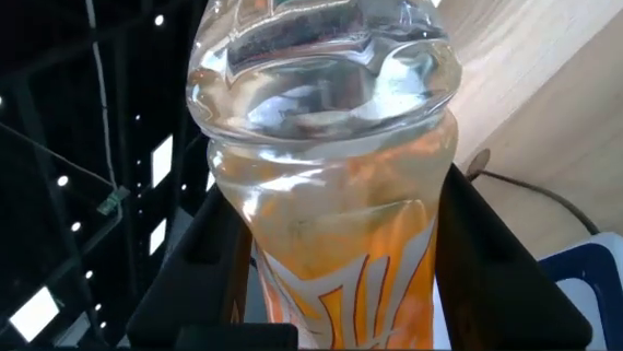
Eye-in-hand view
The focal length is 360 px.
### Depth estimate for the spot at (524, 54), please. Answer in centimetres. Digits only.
40.2

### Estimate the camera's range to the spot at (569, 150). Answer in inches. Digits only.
12.2

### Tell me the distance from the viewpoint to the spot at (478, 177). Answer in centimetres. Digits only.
44.3

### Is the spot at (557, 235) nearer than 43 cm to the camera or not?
yes

